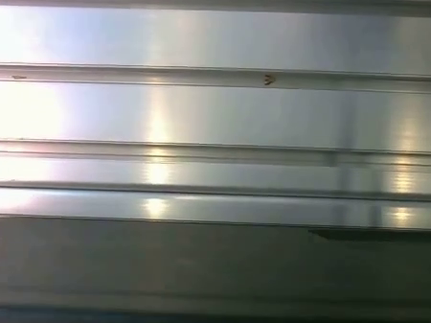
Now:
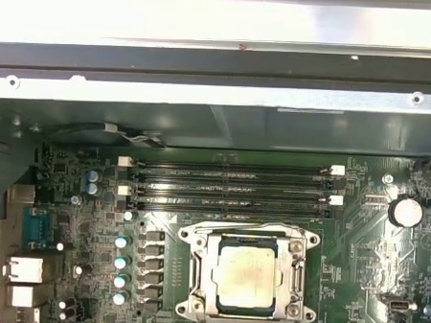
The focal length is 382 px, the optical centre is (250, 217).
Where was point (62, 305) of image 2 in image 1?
out of view
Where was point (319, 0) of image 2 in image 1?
[390, 8]
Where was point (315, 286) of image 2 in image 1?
out of view
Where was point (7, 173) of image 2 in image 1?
out of view
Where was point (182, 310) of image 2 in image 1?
out of view
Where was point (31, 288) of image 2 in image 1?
out of view
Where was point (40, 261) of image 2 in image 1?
out of view
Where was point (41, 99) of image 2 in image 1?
out of view
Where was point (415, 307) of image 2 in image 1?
out of view
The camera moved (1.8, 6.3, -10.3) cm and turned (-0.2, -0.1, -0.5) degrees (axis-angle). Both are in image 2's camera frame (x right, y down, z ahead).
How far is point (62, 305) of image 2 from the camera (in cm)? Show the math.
Same point in image 1: out of view, so can't triangulate
Estimated depth: about 27.0 cm
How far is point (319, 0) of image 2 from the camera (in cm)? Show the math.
Same point in image 1: (390, 8)
Lens distortion: small
With the camera's turn undone = (390, 8) rotated by (0.2, 0.1, 0.5) degrees = (393, 7)
Parallax in x = 393 - 319 = 74 px
Pixels from centre = 393 - 250 = 143 px
Depth = (focal length * move right - pixels from centre * move ahead) / parallax = (382 * 1.8 - 143 * (-10.3)) / 74 = (687.6 - (-1472.9)) / 74 = 2160.5 / 74 = 29.2 cm
